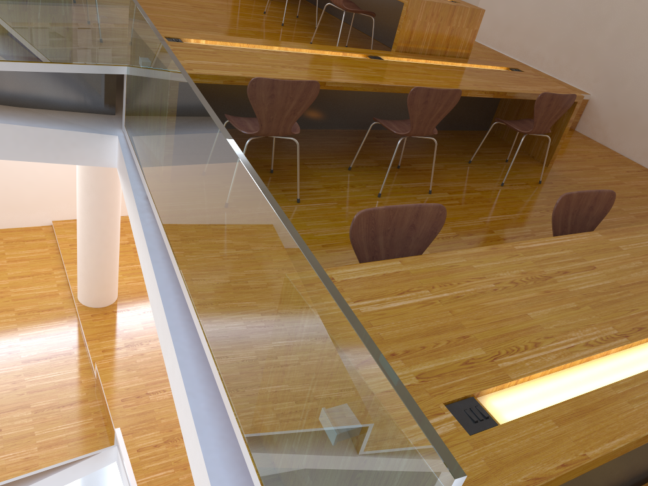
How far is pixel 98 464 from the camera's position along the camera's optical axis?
5111 mm

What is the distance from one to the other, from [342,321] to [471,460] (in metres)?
0.38

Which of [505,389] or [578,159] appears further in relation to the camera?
[578,159]

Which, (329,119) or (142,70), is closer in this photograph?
(142,70)

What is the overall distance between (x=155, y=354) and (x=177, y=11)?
10.7 ft

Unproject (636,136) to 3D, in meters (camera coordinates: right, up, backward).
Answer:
(2.91, 0.99, -5.34)

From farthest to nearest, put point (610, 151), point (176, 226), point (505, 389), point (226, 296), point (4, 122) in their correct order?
point (610, 151), point (4, 122), point (176, 226), point (226, 296), point (505, 389)

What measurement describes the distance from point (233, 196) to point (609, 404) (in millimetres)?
1175

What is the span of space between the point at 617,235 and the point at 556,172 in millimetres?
2523

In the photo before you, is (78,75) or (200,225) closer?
(200,225)

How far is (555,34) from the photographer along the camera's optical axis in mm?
5964

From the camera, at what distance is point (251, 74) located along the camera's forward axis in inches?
118

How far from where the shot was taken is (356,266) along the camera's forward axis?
1.66 meters

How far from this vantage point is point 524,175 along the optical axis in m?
4.39

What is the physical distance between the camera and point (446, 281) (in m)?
1.69

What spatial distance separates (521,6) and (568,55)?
87cm

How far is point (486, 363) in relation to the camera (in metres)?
1.41

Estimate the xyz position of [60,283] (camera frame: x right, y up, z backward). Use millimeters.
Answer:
(-3085, -470, -6734)

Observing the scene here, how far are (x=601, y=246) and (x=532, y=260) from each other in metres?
0.40

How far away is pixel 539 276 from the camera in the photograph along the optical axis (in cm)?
185

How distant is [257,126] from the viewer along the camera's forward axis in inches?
120

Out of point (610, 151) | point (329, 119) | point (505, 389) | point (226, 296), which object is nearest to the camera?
point (505, 389)

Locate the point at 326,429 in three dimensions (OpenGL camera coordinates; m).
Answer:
(0.01, -0.42, -1.28)
